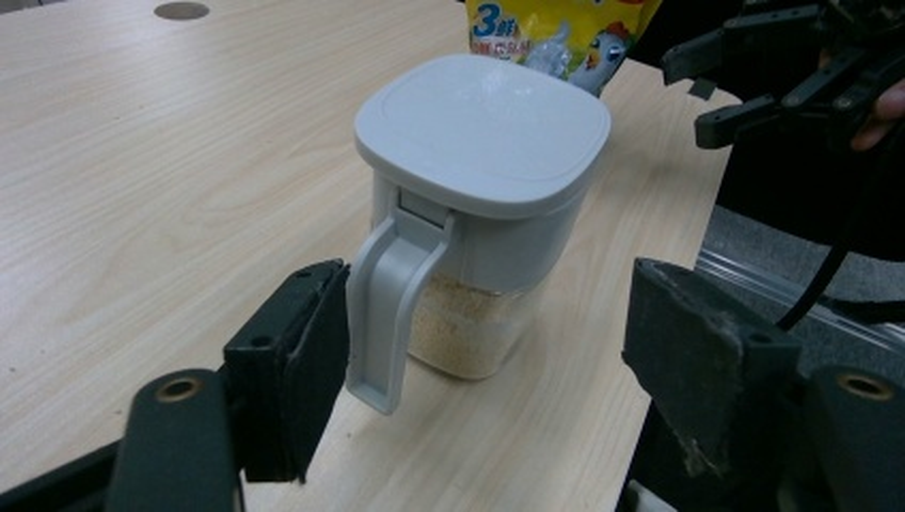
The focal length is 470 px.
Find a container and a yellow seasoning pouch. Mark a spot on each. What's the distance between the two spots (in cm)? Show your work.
Container: pixel (481, 133), depth ≈ 14.6 cm
Yellow seasoning pouch: pixel (566, 37), depth ≈ 29.5 cm
Offset in the image plane ≈ 12.0 cm
Depth offset = 29.5 - 14.6 = 14.9 cm
Total distance = sqrt(offset in the image plane^2 + depth offset^2) = sqrt(12.0^2 + 14.9^2) = 19.1 cm
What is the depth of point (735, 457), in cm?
7.0
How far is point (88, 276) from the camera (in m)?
0.225
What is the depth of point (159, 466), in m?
0.053
